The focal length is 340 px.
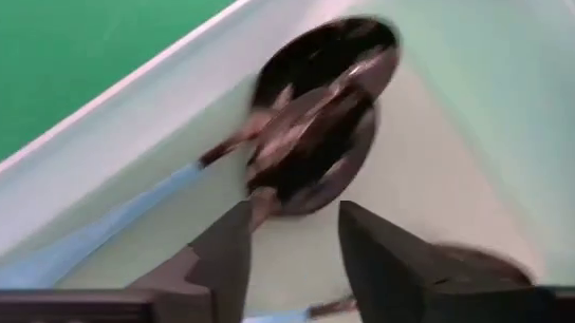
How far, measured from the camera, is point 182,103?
143mm

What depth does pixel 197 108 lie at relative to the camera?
0.144 m

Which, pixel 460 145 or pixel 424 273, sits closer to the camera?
pixel 424 273

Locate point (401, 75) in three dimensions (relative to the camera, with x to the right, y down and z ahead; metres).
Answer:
(0.053, -0.040, 0.163)

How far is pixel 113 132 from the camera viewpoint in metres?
0.137

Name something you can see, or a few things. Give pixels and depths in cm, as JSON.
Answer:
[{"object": "blue-handled spoon", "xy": [304, 111], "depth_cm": 12.3}]

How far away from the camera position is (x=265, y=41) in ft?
0.498

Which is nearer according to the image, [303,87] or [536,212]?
[303,87]

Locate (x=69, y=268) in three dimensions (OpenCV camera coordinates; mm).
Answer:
(-87, 43, 132)

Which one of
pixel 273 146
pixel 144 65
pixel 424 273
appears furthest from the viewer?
pixel 144 65

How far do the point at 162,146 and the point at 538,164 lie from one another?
170 mm

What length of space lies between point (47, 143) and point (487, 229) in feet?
0.661

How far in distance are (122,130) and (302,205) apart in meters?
0.079

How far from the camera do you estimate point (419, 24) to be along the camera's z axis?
0.540 feet

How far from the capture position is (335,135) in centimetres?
12.3

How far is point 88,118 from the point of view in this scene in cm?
13.7

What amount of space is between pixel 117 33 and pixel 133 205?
0.075 metres

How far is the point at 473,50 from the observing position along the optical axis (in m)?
0.164
